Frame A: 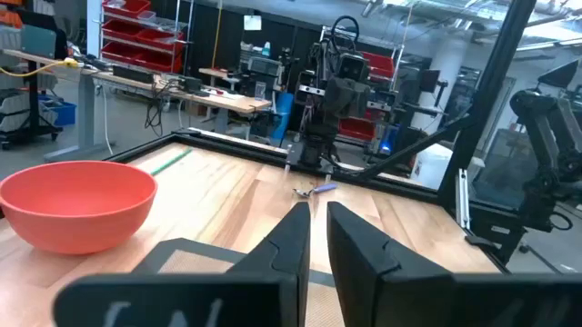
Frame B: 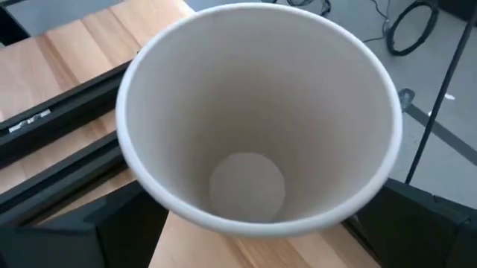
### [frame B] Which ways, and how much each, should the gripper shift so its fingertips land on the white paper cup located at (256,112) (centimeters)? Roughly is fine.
Left: 0 cm / up: 3 cm / forward: 2 cm

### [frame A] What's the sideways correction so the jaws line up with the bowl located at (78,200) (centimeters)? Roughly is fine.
Left: 30 cm

